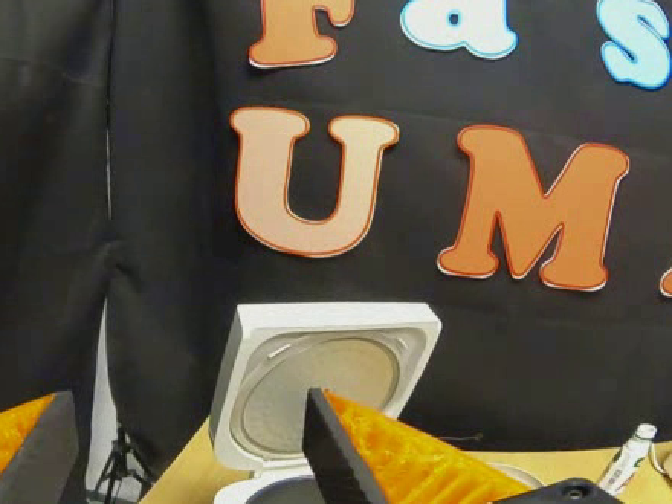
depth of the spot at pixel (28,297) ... 79.1cm
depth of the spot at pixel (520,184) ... 82.8cm
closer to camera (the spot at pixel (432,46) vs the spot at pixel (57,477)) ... the spot at pixel (57,477)
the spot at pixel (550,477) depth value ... 74.7cm
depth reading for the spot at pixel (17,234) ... 74.0cm
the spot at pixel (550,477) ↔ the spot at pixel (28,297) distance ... 105.9cm
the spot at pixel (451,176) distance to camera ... 83.8cm
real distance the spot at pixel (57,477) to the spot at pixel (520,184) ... 84.8cm
